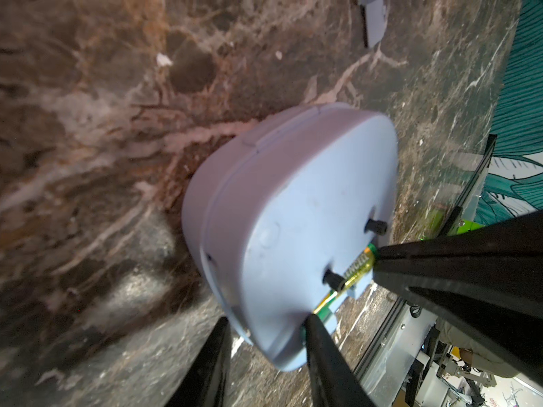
Who's farther from the camera here, point 326,207 or point 516,22? Answer in a sentence. -> Point 516,22 is more distant.
So how far away from us is point 185,180 in this picture? Answer in a sentence. -> I'd say 0.081 metres.
I need to know: is point 306,58 nearer the camera than point 157,56 is? (yes/no) -> No.
